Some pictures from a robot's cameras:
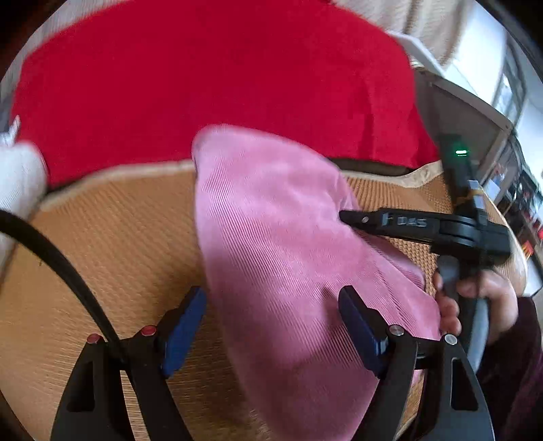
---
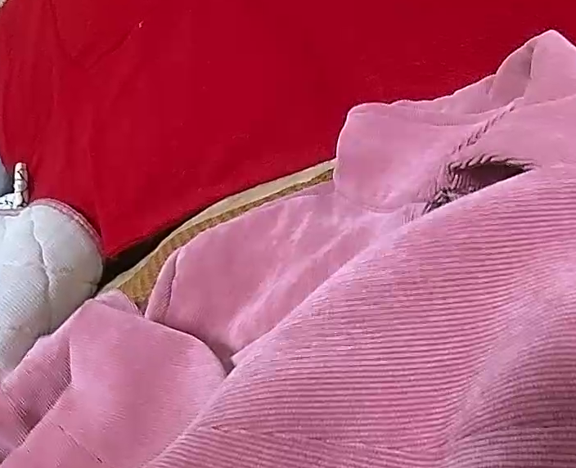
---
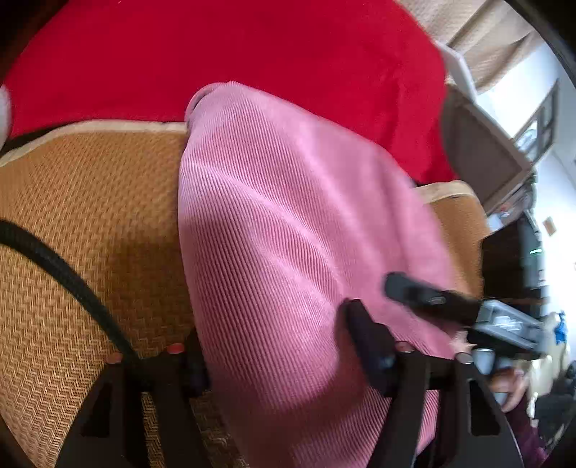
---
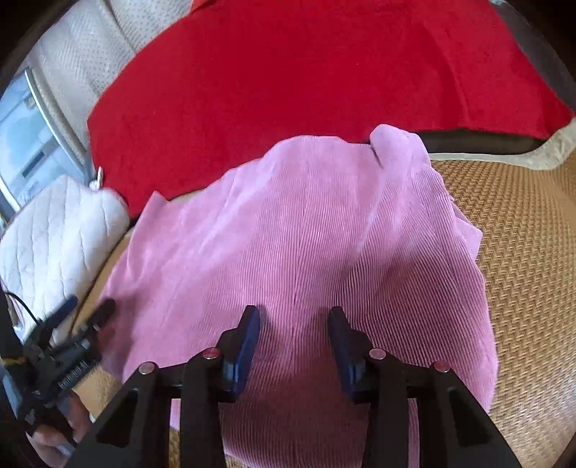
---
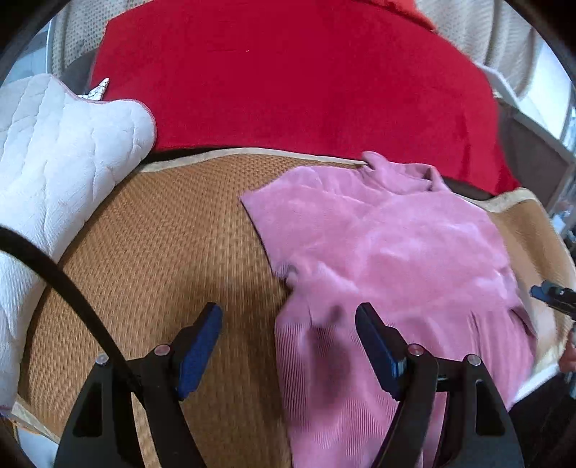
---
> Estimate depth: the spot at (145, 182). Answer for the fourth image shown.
About 47.8 cm.
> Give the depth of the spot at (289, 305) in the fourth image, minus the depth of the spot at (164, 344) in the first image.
6.7 cm.
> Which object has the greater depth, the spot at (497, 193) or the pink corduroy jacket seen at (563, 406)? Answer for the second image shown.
The spot at (497, 193).
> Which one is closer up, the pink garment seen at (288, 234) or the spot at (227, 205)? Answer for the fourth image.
The pink garment seen at (288, 234).
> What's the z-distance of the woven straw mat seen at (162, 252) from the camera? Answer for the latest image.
About 20.5 cm.
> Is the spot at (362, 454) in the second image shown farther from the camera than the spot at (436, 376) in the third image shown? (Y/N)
Y.
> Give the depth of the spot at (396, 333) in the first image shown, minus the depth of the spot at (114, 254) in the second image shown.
-57.4 cm.
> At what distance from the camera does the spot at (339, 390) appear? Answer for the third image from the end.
About 8.6 cm.
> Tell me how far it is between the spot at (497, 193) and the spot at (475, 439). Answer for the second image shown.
About 8.1 cm.
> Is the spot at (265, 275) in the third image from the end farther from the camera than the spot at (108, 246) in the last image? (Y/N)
N.
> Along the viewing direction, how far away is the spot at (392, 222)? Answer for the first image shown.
About 14.3 cm.
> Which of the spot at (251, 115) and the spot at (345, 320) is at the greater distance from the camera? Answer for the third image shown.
The spot at (251, 115).
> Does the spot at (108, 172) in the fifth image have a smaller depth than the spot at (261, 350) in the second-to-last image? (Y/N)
N.
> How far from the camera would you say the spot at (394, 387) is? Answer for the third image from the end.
About 6.6 cm.
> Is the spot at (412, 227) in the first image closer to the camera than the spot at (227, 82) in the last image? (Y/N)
Y.
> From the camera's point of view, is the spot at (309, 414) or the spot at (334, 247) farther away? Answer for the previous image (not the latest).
The spot at (334, 247).
